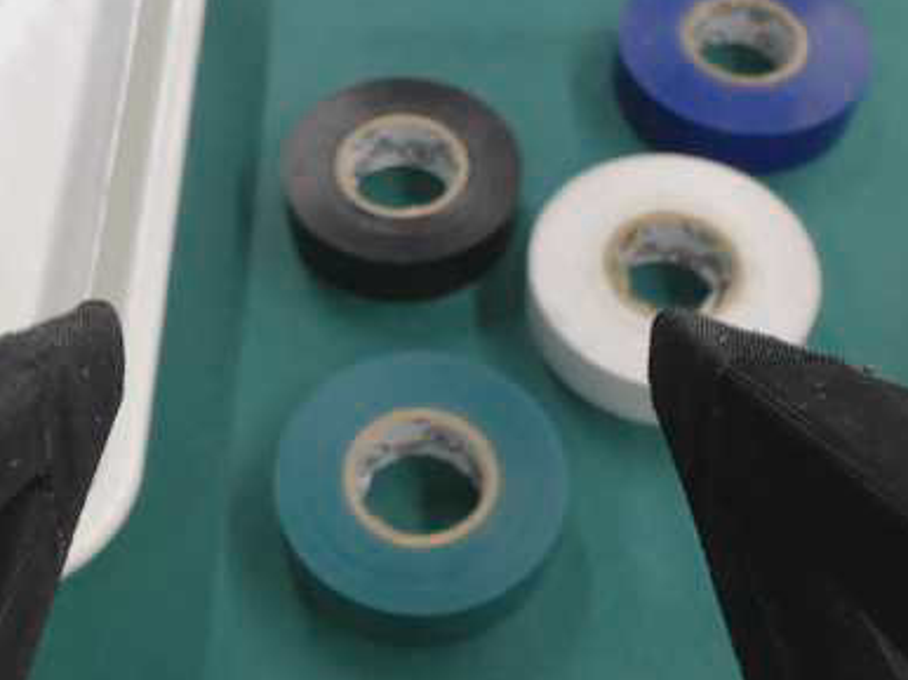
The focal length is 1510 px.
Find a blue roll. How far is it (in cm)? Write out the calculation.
Position in the image: (772, 114)
Endpoints: (623, 26), (861, 91)
Apparent size = sqrt((861 - 623)^2 + (91 - 26)^2) = 247 px
Physical size ≈ 7.2 cm
Depth = focal length * physical size / apparent size = 1510 * 7.2 / 247 = 44.0 cm
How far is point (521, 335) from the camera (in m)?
0.412
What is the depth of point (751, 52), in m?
0.473
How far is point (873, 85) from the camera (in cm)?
46.7
